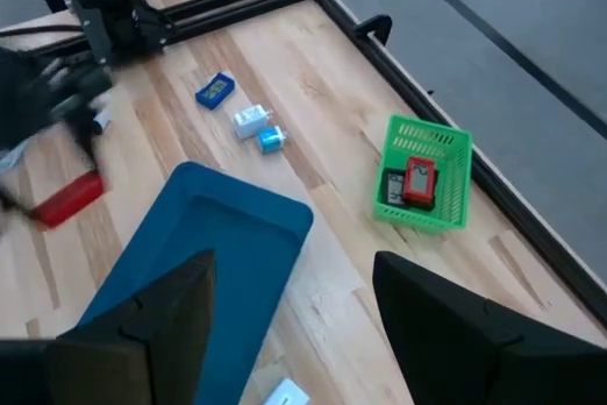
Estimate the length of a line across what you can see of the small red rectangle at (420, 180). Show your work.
True size ≈ 4.2 cm
Edges: (404, 178), (434, 182)
Apparent size = √((434 − 404)² + (182 − 178)²) = 30 px
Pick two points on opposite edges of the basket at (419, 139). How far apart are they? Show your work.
True size ≈ 11.5 cm
Edges: (380, 166), (469, 184)
Apparent size = √((469 − 380)² + (184 − 166)²) = 91 px
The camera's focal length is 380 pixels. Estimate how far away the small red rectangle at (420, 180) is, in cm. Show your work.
Distance = focal length × true size / apparent size = 380 × 4.2 / 30 = 53.2 cm
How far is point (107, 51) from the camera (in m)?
0.64
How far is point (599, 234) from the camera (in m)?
1.47
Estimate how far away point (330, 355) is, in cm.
44.0
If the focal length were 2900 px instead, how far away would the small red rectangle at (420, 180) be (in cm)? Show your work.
Distance = focal length × true size / apparent size = 2900 × 4.2 / 30 = 406.0 cm
